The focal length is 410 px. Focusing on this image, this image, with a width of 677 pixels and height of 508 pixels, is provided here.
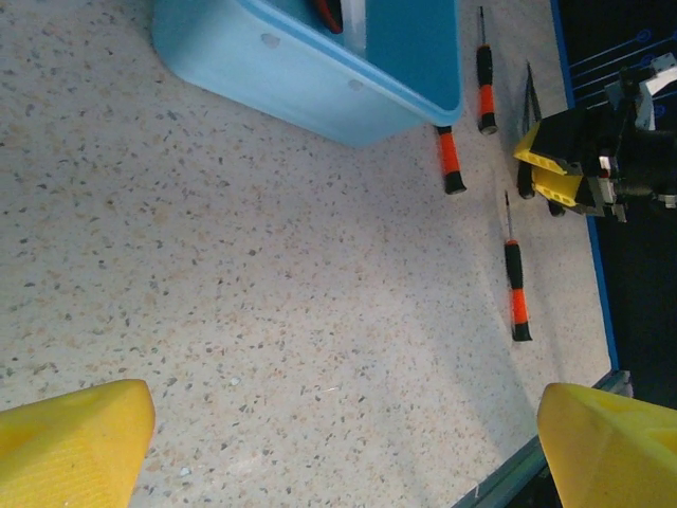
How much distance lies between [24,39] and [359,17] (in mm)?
128

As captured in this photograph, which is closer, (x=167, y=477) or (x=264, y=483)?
(x=167, y=477)

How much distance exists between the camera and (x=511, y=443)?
1.166 ft

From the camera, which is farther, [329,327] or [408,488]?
[408,488]

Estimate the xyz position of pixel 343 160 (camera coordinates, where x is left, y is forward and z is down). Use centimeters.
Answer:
(-0.3, 26.2, -5.9)

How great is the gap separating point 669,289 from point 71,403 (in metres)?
0.706

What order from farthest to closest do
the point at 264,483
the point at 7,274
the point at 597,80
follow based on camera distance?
1. the point at 597,80
2. the point at 264,483
3. the point at 7,274

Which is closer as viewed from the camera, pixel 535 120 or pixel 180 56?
pixel 180 56

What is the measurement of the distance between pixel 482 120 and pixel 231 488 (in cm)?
36.3

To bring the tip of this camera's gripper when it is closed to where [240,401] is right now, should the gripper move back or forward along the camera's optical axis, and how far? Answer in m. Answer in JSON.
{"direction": "forward", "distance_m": 0.101}

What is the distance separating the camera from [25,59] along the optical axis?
0.154 m

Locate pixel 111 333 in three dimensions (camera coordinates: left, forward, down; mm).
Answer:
(89, 161, 32)

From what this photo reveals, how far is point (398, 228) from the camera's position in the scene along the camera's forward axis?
29.0cm

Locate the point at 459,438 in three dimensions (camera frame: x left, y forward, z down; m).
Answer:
(-0.090, 0.305, 0.138)

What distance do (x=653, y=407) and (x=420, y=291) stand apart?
22.1 cm

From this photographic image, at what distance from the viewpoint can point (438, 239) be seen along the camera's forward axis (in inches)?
12.64

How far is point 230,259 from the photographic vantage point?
0.656ft

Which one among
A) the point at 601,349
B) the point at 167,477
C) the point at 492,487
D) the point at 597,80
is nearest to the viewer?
the point at 167,477

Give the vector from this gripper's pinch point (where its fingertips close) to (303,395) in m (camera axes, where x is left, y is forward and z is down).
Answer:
(0.020, 0.125, 0.041)

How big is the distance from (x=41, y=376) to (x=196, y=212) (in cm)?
8.8

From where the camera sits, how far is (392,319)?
27.3cm

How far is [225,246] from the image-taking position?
199 mm

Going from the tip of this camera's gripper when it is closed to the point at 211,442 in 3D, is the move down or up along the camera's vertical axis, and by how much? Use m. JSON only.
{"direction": "down", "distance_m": 0.050}

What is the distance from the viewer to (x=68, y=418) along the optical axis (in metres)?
0.071

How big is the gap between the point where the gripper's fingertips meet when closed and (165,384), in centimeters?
11.0

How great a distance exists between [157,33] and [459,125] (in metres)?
0.267

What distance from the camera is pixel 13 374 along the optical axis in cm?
13.9
